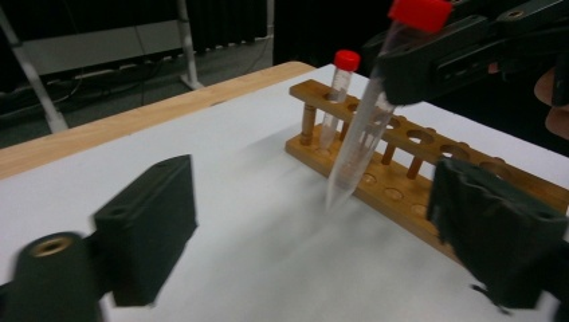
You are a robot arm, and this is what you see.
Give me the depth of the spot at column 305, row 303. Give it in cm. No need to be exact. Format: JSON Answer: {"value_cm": 22}
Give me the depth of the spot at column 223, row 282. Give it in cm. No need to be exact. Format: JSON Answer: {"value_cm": 23}
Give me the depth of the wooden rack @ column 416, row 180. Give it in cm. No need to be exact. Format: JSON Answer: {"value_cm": 31}
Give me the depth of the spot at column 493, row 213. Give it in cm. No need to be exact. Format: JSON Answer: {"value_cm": 7}
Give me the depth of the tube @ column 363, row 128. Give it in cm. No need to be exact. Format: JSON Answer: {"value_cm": 14}
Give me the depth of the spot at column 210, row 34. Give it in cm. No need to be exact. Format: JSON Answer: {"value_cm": 221}
